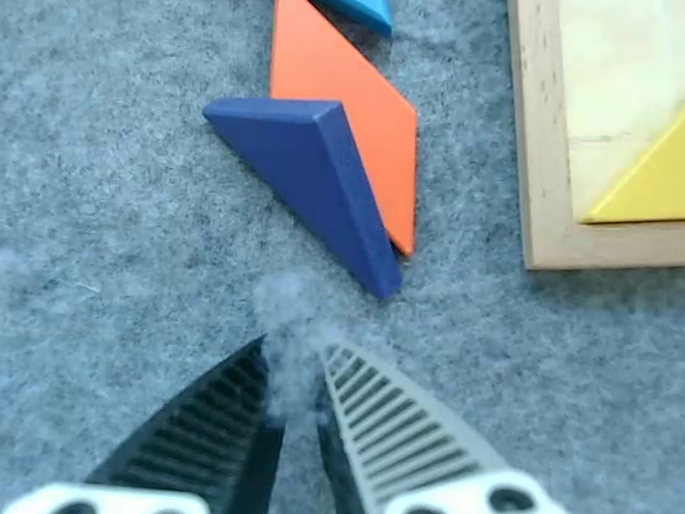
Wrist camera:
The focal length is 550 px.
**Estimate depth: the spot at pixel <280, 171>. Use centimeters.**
about 12.8 cm

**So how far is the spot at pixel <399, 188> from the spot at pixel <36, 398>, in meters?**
about 0.106 m

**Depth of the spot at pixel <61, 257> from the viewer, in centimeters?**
about 14.4 cm

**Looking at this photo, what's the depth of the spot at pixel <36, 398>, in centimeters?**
about 14.2 cm

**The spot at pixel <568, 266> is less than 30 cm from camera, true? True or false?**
true

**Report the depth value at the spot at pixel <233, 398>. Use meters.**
about 0.107 m

